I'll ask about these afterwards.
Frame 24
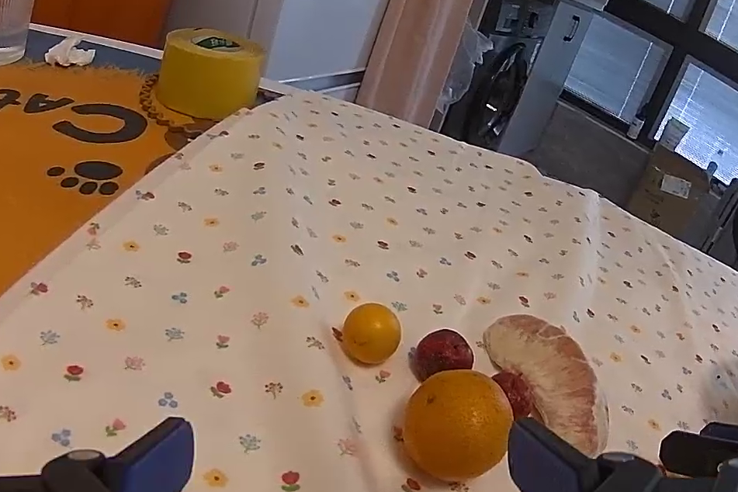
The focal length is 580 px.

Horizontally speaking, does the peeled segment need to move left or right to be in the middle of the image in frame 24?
left
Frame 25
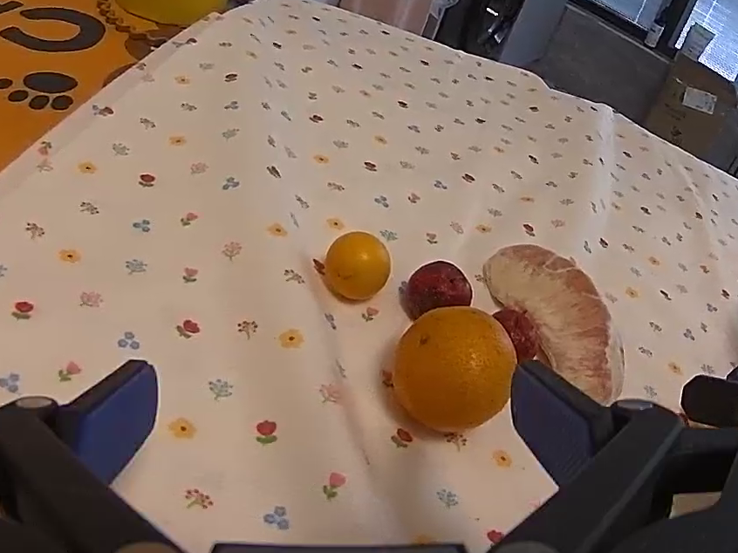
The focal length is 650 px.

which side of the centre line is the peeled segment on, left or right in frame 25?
right
